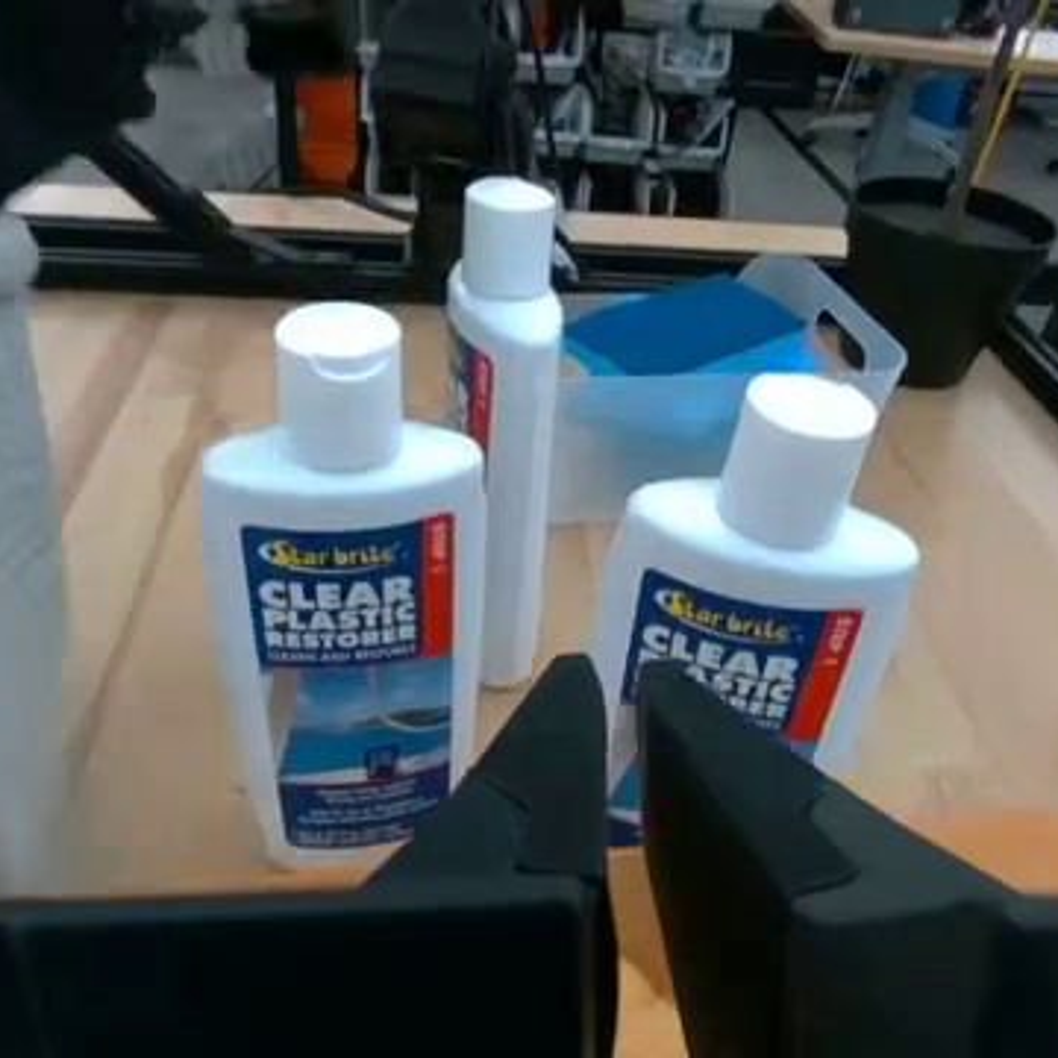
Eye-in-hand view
**To move the white bottle near (345, 495) farther from the middle of the picture, which way would it have to go, right or left?**
left

**Swinging the camera to the left, is the white bottle near (345, 495) lost from view earlier or later than the middle of the current shot?**
later

**Compared with the white cap near (339, 336), is the white bottle near (345, 495) the object that calls for a narrower grip from the robot hand?**
no

**For a product photo, which of the white bottle near (345, 495) or the white cap near (339, 336) would fit in the smaller light tent?**
the white cap

